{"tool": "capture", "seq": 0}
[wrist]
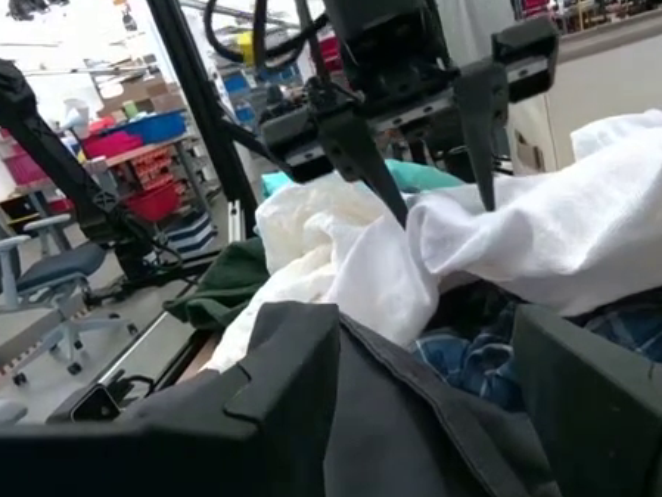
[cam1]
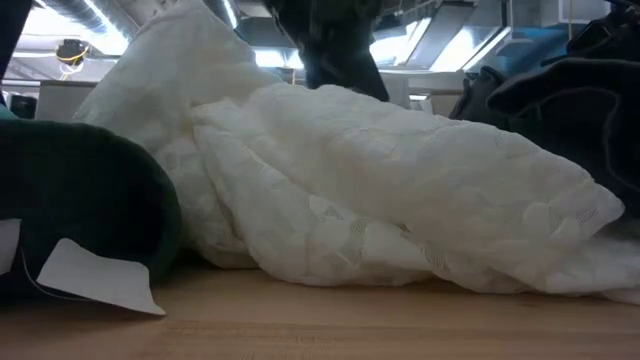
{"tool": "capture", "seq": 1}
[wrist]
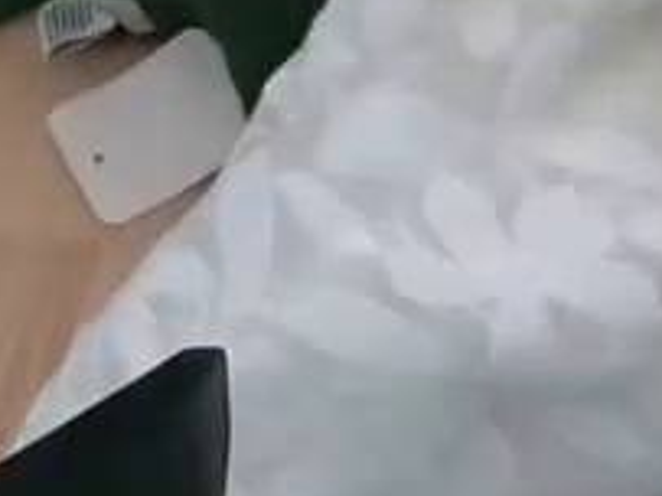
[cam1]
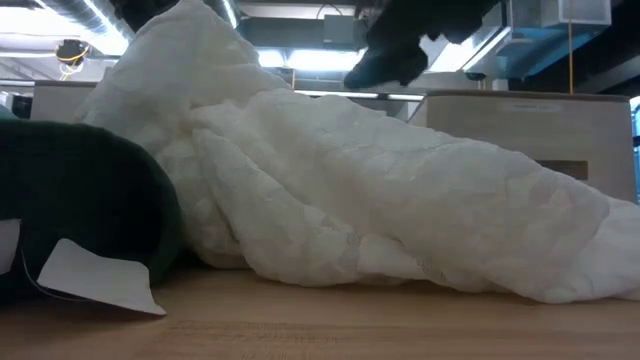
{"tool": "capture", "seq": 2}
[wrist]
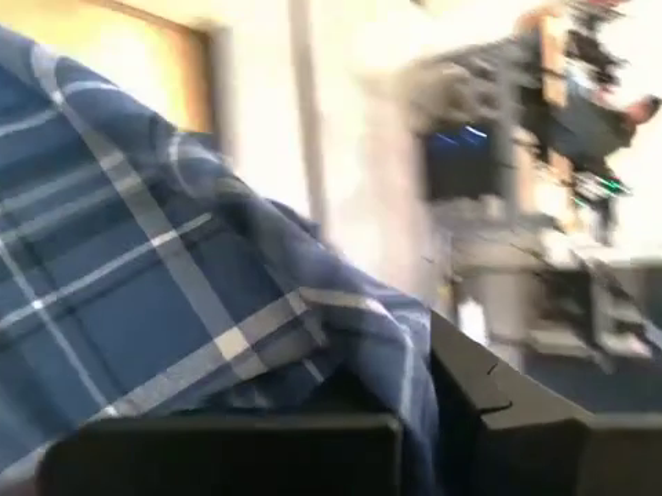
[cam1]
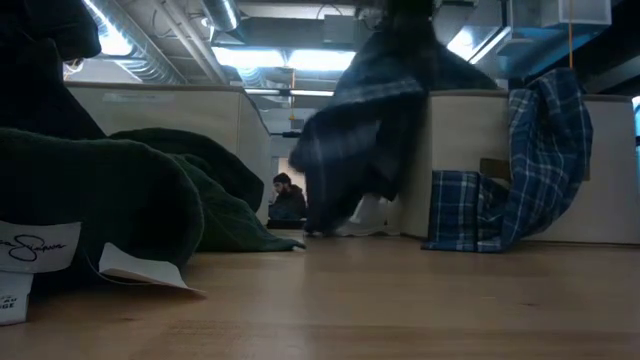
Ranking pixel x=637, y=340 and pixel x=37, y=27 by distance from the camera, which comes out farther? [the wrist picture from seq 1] Pixel x=37, y=27.
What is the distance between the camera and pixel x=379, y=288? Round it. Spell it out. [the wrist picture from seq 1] Fourteen centimetres.
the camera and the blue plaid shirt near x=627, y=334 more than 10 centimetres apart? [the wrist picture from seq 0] Yep.
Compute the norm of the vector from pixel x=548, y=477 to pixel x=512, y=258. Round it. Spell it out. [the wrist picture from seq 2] Three hundred twenty-six centimetres.
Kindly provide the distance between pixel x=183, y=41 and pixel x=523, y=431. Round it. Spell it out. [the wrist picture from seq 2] Forty-nine centimetres.
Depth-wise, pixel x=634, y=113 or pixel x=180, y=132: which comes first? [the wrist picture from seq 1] Pixel x=634, y=113.
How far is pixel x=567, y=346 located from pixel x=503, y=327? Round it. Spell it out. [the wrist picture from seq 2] Forty-six centimetres.
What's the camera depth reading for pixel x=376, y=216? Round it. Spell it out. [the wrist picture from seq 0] Forty centimetres.
